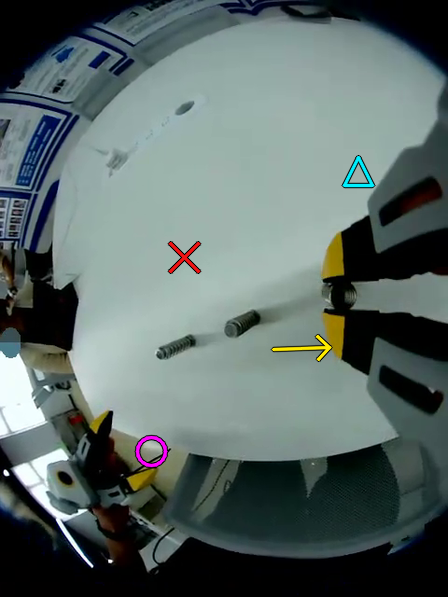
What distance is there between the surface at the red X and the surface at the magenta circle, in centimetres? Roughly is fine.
roughly 254cm
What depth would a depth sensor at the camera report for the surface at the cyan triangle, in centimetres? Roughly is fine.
About 14cm from the camera.
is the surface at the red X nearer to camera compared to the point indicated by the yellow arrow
Nope
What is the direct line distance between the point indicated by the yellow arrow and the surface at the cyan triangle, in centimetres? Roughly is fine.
The distance is about 19cm.
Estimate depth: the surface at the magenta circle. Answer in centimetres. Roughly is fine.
Around 165cm.
